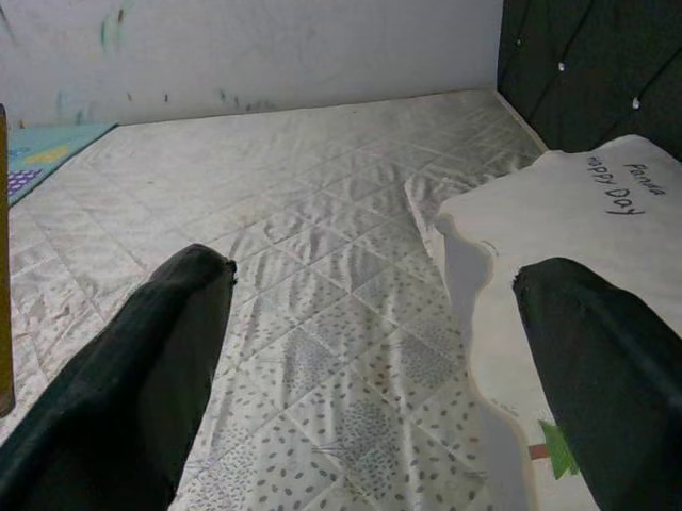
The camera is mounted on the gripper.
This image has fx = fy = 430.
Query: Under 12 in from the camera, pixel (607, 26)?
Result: no
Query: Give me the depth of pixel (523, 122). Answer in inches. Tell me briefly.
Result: Pixel (523, 122) appears at a camera distance of 42.4 in.
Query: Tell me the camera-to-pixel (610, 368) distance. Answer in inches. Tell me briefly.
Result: Pixel (610, 368) has a depth from the camera of 2.8 in.
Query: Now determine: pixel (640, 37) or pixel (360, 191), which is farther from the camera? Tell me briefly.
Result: Ranking pixel (640, 37) and pixel (360, 191) by depth, the farther comes out as pixel (360, 191).
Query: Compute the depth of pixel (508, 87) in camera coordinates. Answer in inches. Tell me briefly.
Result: Seen from the camera, pixel (508, 87) lies at a depth of 46.7 in.
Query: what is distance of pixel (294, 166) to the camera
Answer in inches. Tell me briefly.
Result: Looking through the camera, pixel (294, 166) is about 41.1 in away.
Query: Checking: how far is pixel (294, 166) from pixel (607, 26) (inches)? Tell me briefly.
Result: Pixel (294, 166) and pixel (607, 26) are 26.1 in apart.
